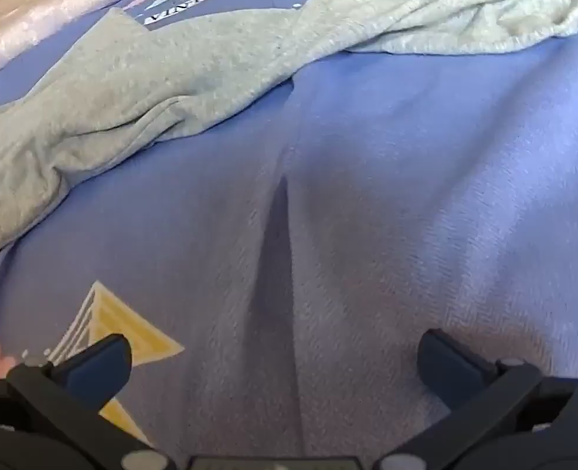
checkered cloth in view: no
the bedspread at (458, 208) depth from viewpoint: 17.5 centimetres
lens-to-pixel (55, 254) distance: 24.7 centimetres
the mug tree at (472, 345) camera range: not found
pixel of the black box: no black box visible
